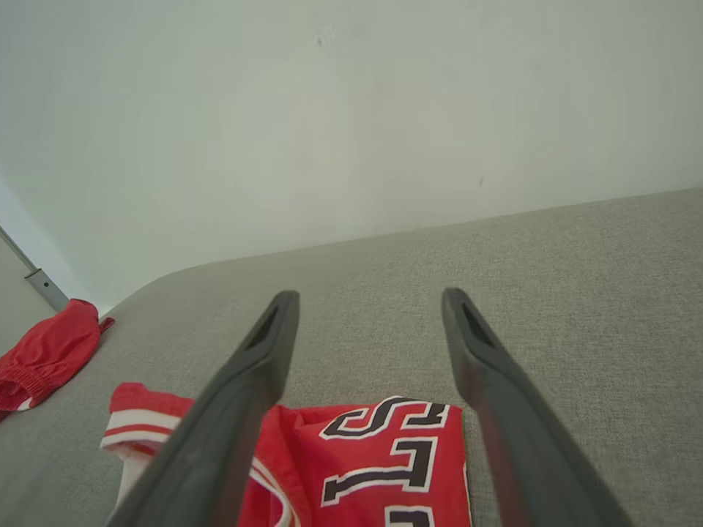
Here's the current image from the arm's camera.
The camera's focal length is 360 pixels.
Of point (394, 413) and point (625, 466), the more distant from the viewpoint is point (394, 413).
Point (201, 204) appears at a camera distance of 63.9 cm.
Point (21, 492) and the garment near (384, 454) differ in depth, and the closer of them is the garment near (384, 454).
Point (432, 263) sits 30.2 cm from the camera.
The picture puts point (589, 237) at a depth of 26.1 cm.
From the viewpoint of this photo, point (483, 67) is 38.6 cm away.
